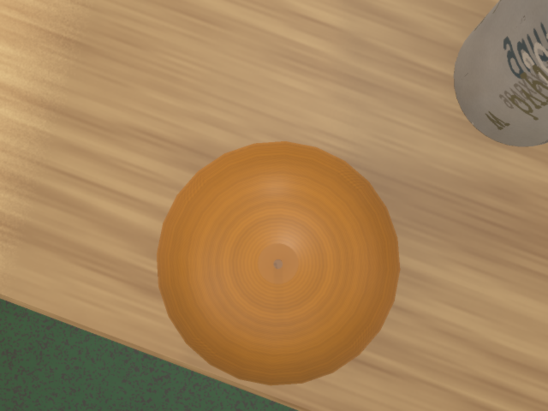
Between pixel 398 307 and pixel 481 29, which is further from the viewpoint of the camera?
pixel 398 307

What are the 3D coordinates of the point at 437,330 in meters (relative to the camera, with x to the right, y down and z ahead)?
(0.063, 0.048, 0.279)

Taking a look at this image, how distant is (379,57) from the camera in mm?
286

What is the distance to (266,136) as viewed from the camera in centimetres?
28.4

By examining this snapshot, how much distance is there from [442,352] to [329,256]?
0.095 m

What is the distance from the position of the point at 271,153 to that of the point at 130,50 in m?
0.095

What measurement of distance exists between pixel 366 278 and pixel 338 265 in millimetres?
11

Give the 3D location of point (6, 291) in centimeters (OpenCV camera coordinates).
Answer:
(-10.4, 3.3, 28.1)

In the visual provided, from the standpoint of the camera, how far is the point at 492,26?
0.231 m

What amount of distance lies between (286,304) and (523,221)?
0.121 meters

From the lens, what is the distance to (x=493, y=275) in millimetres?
280

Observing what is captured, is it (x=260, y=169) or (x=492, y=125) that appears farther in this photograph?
(x=492, y=125)

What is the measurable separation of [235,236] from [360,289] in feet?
0.131

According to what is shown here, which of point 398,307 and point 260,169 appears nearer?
point 260,169

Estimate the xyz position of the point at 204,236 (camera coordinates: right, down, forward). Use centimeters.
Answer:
(-2.1, 0.9, 21.3)

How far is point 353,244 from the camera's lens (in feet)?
0.698

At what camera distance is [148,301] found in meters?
0.280

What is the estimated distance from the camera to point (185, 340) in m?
0.233

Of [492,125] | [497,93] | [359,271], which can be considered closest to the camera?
[359,271]

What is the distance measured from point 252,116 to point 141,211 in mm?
57

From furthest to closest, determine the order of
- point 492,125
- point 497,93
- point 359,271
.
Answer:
point 492,125 > point 497,93 > point 359,271

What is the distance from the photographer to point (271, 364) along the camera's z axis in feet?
0.710

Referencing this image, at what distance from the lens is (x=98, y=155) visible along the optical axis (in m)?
0.284
